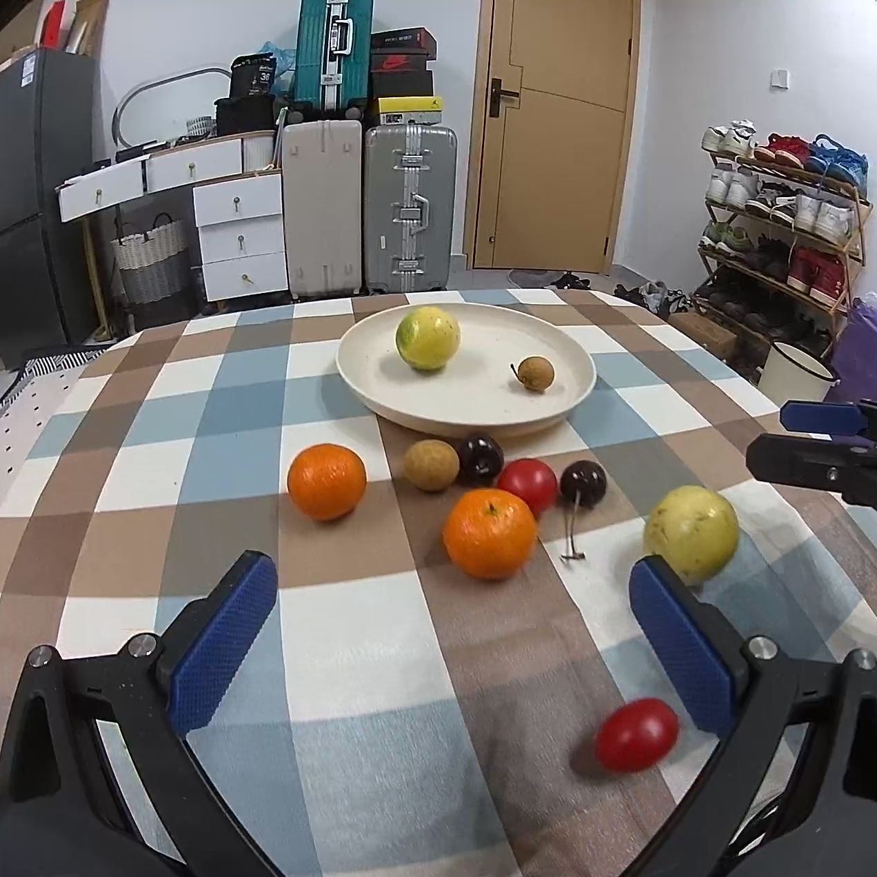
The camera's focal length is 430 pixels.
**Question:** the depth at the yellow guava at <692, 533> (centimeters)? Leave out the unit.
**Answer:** 18.8

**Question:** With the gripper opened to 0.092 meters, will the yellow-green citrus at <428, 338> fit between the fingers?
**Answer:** Yes.

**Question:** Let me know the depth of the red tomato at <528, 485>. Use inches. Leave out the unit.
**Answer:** 9.5

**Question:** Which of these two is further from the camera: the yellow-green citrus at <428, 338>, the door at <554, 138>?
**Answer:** door

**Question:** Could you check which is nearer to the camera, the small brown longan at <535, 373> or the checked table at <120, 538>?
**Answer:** checked table

